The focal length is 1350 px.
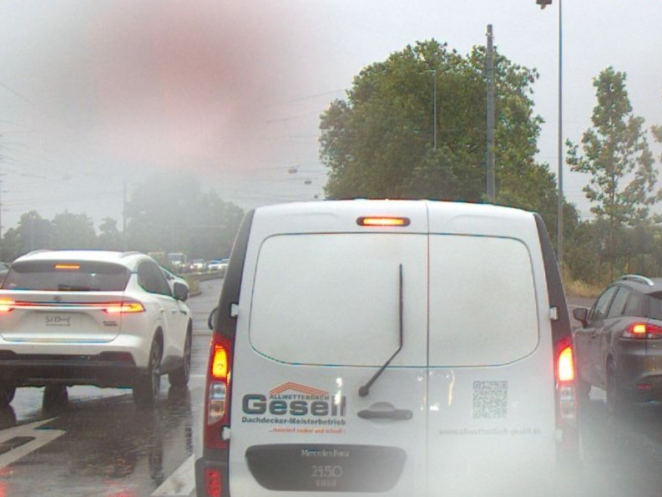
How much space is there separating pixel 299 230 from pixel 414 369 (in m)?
0.76

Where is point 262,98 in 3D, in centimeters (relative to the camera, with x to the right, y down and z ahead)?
(-29, -61, 583)

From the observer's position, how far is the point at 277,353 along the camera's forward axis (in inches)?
228

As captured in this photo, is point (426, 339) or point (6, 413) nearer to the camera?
point (426, 339)

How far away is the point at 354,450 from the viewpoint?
5.73 meters

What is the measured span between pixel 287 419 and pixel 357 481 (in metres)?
0.39

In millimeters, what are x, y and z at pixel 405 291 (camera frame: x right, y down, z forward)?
(317, 177, 5766)

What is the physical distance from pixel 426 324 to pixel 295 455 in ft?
2.52

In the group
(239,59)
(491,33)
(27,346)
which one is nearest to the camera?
(239,59)

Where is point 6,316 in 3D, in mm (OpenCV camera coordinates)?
(-3381, 675, 14360)

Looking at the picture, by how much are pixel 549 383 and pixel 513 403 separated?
18 cm

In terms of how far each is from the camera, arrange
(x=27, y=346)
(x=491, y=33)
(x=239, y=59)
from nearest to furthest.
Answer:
(x=239, y=59), (x=27, y=346), (x=491, y=33)

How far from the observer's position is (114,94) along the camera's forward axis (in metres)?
14.3

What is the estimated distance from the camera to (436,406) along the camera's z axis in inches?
225

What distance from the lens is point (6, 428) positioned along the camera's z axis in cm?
1447

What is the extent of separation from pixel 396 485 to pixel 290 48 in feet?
6.05

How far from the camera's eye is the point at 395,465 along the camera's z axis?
5717 mm

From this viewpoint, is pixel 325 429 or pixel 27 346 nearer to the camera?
pixel 325 429

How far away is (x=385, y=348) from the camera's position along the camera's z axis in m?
5.76

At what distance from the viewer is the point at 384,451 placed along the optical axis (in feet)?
18.8

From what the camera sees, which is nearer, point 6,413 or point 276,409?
point 276,409

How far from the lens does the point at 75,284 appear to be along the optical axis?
14.4 m

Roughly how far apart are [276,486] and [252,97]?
1.57m
